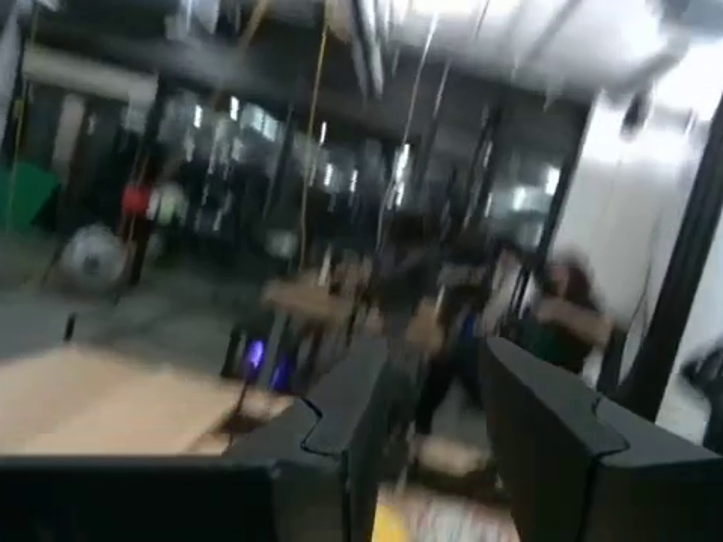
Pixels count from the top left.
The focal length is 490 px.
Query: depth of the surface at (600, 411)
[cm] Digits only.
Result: 6.7
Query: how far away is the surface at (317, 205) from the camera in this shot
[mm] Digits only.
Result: 4119
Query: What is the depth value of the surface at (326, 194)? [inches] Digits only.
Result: 161.7
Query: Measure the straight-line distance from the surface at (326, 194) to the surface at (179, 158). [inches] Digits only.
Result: 50.9
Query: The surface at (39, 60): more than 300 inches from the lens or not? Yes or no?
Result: No.
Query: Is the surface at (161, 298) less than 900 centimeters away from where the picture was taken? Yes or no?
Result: Yes.
